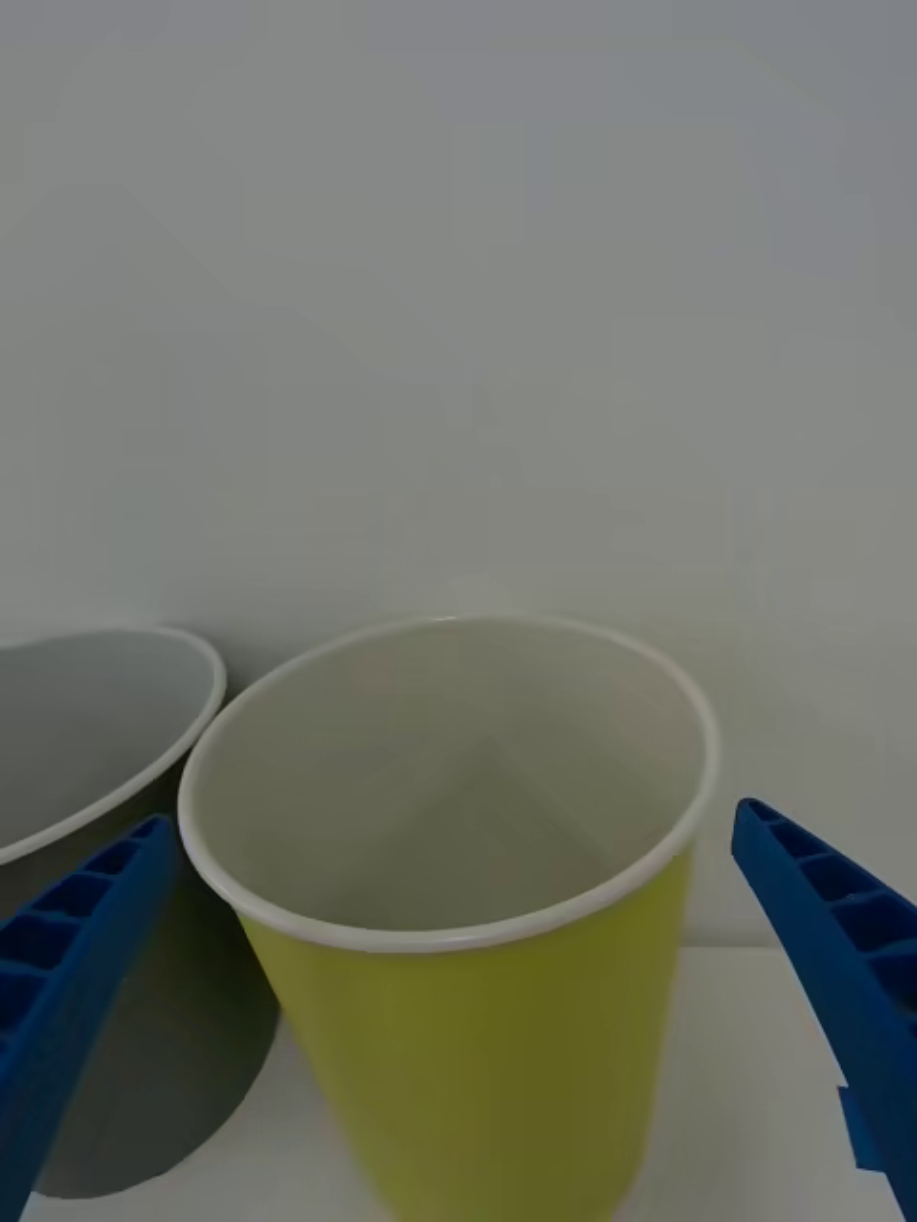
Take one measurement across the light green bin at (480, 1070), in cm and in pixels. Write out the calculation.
Real size ≈ 26.4 cm
Edge pixels: (370, 1181), (480, 616)
Size in the image = √((480 − 370)² + (1181 − 616)²) = 576 px
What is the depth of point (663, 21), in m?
0.279
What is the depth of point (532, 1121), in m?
0.274
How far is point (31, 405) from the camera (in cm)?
39.2
